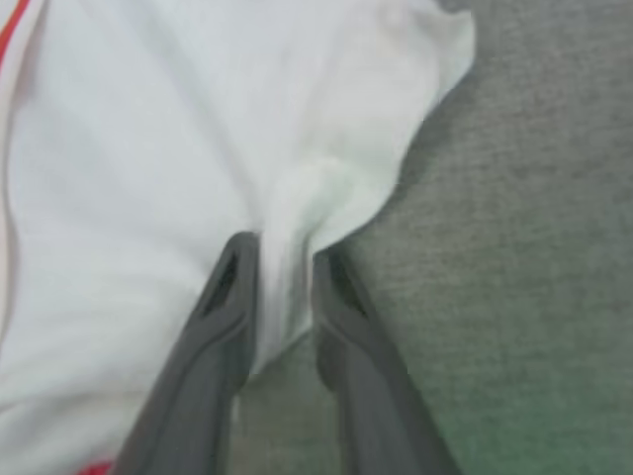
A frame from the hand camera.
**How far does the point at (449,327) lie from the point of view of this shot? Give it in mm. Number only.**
95

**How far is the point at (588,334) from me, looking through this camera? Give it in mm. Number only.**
92

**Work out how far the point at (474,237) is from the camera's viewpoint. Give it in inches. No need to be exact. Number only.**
4

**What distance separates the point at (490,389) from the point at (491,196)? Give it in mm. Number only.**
37

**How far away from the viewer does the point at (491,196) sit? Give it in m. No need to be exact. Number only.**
0.10

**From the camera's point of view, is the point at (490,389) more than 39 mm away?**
Yes.

